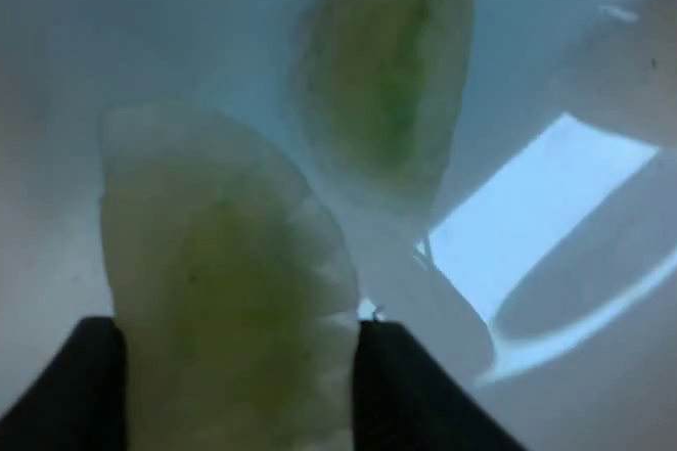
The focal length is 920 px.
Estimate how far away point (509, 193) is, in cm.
17.3
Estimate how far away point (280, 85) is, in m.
0.153
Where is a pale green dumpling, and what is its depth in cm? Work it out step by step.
Position in the image: (387, 54)
Edge pixels: (306, 51), (466, 75)
Apparent span = √((466 - 306)² + (75 - 51)²) = 162 px
True span ≈ 2.8 cm
Distance = focal length · true span / apparent span = 920 · 2.8 / 162 = 15.9 cm
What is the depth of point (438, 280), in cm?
17.2
